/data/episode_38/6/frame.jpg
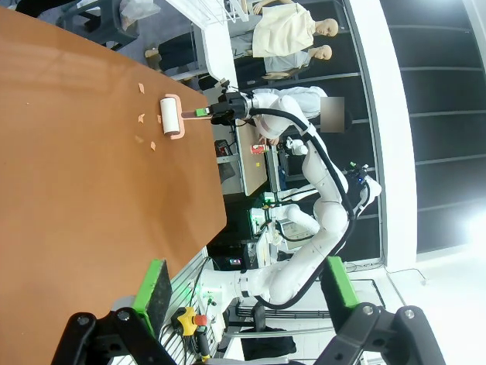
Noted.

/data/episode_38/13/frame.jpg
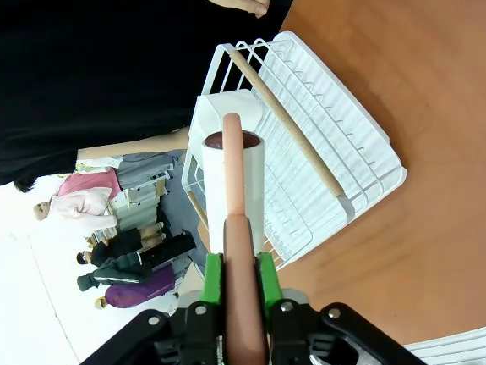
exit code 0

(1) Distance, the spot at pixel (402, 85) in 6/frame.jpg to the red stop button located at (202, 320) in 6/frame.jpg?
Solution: 3.81m
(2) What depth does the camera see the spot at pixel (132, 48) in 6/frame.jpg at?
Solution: 1.88m
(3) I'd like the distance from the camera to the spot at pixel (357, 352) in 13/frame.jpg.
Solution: 0.08m
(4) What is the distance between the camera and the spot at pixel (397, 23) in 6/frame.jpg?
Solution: 3.12m
